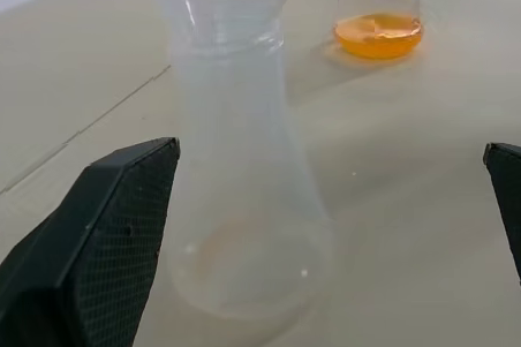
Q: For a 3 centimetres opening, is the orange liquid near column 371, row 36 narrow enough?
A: no
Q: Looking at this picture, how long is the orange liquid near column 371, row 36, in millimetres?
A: 86 millimetres
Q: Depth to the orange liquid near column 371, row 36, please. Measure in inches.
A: 17.5 inches
